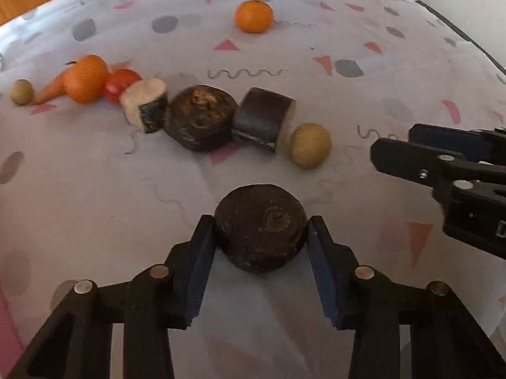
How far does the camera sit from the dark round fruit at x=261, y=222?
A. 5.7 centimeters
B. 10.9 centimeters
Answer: B
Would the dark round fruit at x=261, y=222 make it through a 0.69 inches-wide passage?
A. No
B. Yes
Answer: A
